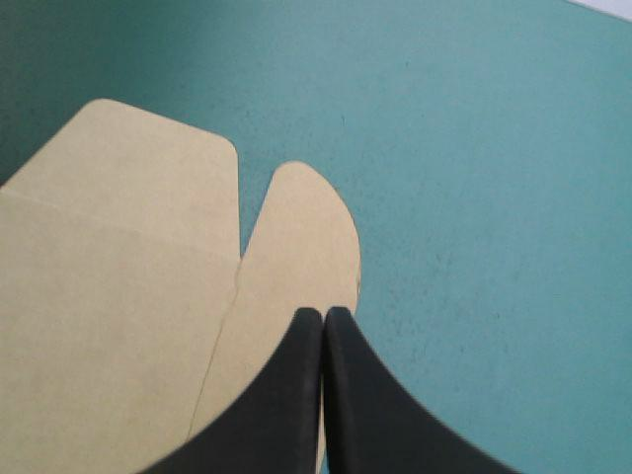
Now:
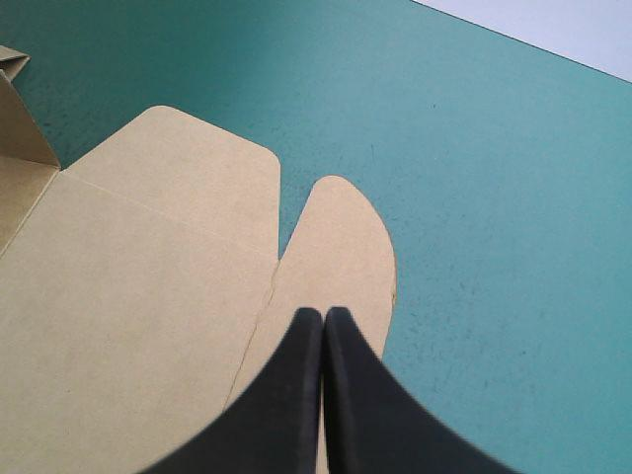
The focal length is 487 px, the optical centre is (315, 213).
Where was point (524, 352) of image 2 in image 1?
[498, 315]
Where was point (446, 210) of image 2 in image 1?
[421, 179]
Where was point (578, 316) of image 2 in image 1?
[550, 274]
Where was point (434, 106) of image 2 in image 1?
[405, 61]
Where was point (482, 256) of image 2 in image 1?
[457, 223]
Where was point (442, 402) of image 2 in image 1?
[422, 371]
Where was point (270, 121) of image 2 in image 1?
[233, 101]
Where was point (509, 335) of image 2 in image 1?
[483, 300]
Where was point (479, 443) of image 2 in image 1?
[456, 405]
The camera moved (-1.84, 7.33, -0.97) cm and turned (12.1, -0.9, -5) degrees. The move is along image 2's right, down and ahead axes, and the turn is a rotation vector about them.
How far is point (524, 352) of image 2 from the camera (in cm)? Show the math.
Same point in image 1: (498, 315)
Lens distortion: small
Corrected for the turn = (498, 315) rotated by (-12.1, 0.9, 5) degrees = (506, 448)
Disparity in y = 448 - 352 = 96 px
Pixels from centre = 448 - 213 = 235 px
Depth = (focal length · move down - pixels from centre · move ahead) / disparity = (487 · 7.33 - 235 · (-0.97)) / 96 = (3569.71 - (-227.95)) / 96 = 3797.66 / 96 = 39.6 cm
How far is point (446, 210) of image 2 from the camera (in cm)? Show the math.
Same point in image 1: (421, 179)
Lens distortion: small
Corrected for the turn = (421, 179) rotated by (-12.1, 0.9, 5) degrees = (428, 292)
Disparity in y = 292 - 210 = 82 px
Pixels from centre = 292 - 213 = 79 px
Depth = (focal length · move down - pixels from centre · move ahead) / disparity = (487 · 7.33 - 79 · (-0.97)) / 82 = (3569.71 - (-76.63)) / 82 = 3646.34 / 82 = 44.5 cm
